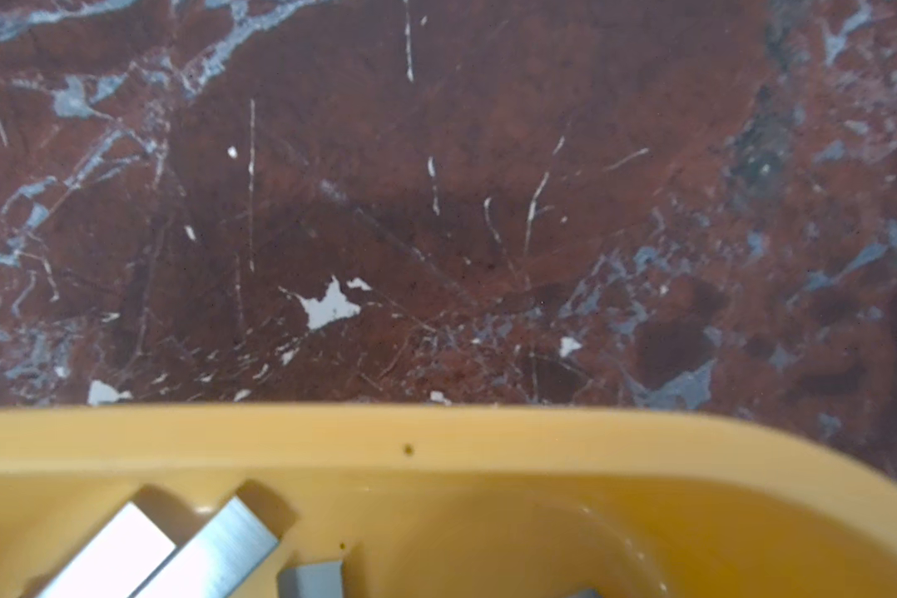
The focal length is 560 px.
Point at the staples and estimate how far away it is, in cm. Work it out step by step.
Pixel: (206, 570)
Edge pixels: (180, 549), (227, 596)
Size in the image = √((227 - 180)² + (596 - 549)²) = 66 px
Physical size ≈ 1.2 cm
Distance from the camera = focal length × physical size / size in the image = 560 × 1.2 / 66 = 10.2 cm
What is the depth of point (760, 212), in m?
0.12
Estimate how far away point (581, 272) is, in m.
0.12
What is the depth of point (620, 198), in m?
0.12
